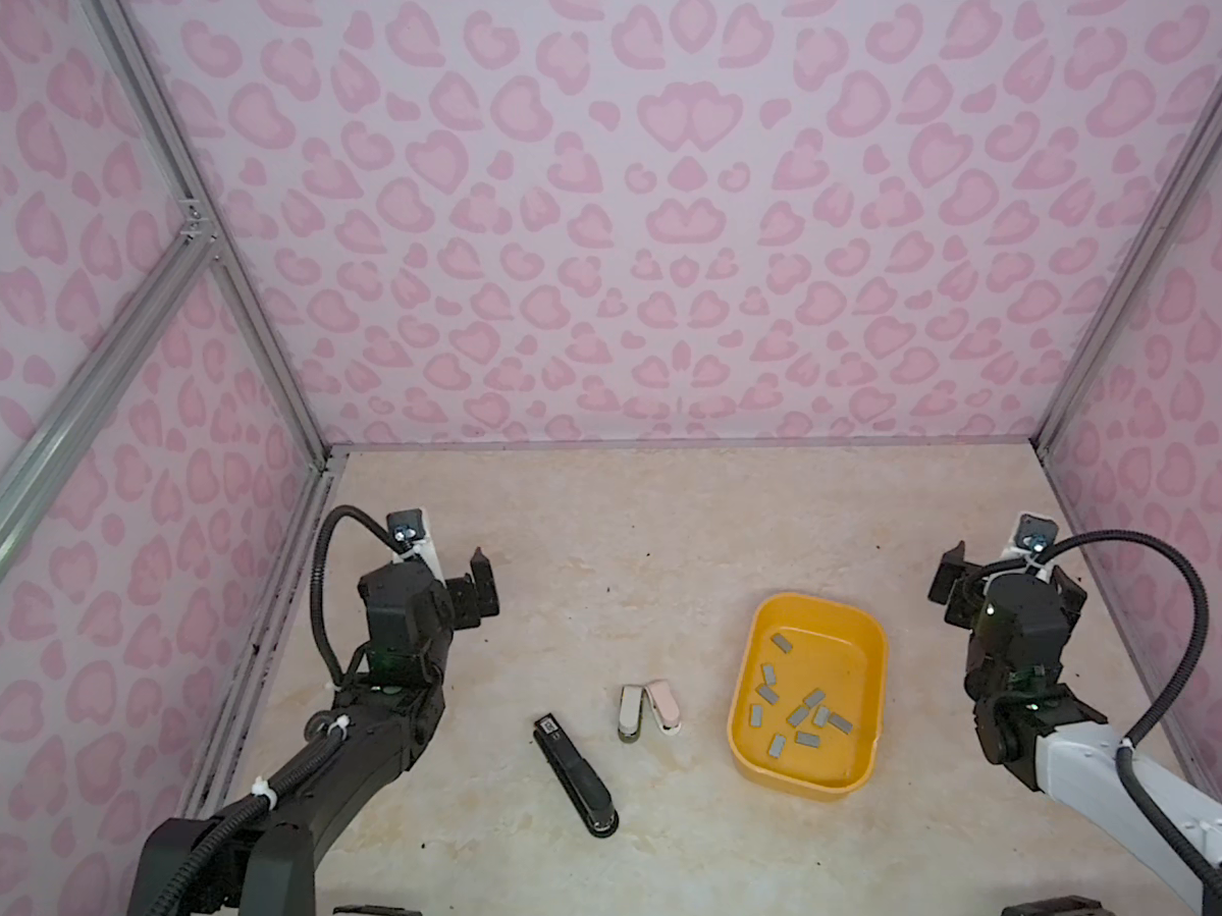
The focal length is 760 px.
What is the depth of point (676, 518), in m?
1.136
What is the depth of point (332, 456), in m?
1.261
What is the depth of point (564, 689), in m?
0.970
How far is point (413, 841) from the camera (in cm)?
84.9
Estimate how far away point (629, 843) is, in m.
0.846
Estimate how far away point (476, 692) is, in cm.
96.5
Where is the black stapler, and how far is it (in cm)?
(586, 789), 84.8 cm
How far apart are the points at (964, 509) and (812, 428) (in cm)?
26.7
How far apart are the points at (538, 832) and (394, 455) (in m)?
0.654
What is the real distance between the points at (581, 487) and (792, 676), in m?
0.434
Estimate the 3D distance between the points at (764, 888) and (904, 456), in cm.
70.5
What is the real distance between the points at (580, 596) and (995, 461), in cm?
70.3
